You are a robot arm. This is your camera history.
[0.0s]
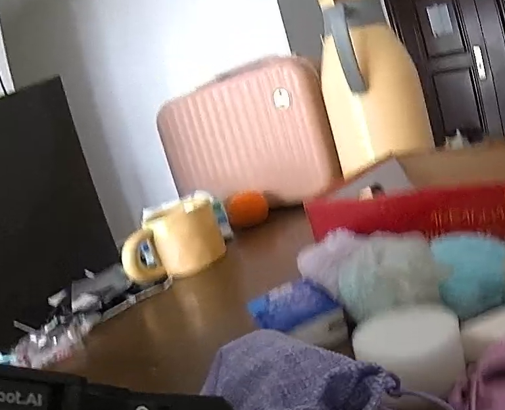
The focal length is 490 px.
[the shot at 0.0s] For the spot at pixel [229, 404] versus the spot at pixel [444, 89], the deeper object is the spot at pixel [444, 89].
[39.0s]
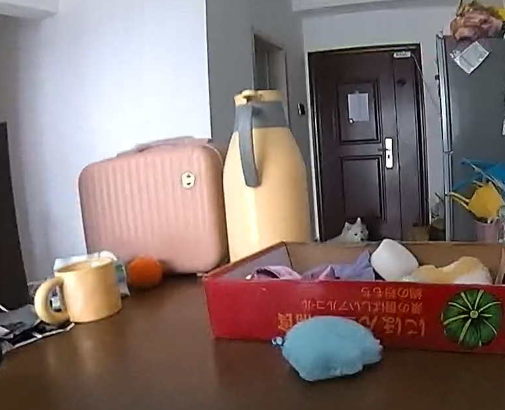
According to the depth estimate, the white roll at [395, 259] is 59.7 cm from the camera.
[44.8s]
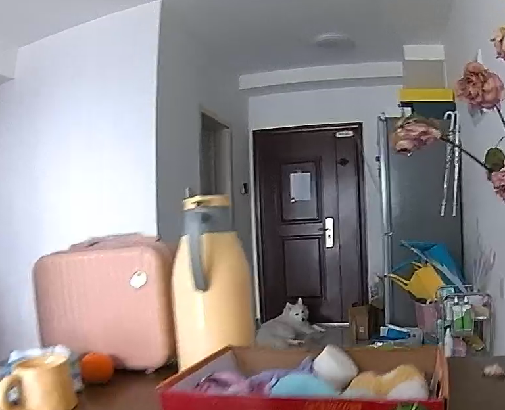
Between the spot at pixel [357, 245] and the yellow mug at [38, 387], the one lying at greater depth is the spot at pixel [357, 245].
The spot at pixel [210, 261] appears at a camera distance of 78.1 cm.
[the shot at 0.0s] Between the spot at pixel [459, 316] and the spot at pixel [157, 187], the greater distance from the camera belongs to the spot at pixel [157, 187].
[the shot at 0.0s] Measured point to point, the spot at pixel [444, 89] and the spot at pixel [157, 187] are 286.0 cm apart.
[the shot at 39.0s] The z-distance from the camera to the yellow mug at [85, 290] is 66.6 cm.
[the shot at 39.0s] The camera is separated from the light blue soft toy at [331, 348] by 39.4 cm.
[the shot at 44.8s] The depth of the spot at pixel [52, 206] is 338.7 cm.
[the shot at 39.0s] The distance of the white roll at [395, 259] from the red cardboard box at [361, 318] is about 16.8 cm.
